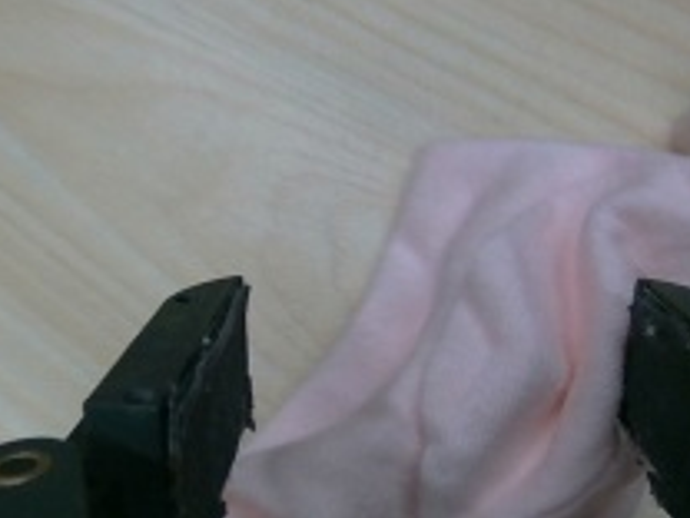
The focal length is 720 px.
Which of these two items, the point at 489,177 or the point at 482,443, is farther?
the point at 489,177

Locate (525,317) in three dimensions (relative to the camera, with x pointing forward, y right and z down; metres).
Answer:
(0.101, 0.026, 0.008)

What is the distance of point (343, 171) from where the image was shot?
0.498 ft

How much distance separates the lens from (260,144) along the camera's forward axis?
0.509ft

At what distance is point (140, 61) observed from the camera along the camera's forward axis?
16.5 centimetres

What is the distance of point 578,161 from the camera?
131 mm

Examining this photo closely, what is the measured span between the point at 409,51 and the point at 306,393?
8.2 cm

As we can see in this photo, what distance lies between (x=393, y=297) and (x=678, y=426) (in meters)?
0.065

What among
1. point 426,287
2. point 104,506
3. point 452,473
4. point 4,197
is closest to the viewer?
point 104,506

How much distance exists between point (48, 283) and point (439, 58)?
0.096m

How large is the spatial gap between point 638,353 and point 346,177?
76 mm

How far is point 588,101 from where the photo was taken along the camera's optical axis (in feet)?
0.511

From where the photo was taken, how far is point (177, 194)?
152 millimetres

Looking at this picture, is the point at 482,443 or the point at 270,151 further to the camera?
the point at 270,151

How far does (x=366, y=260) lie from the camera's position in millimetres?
144

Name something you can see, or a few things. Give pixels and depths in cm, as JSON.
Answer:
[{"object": "crumpled pink cloth", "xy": [502, 370], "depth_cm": 10.5}]

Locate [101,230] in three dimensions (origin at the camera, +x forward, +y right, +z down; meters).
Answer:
(0.149, -0.050, -0.006)

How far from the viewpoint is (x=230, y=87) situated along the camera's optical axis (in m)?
0.161
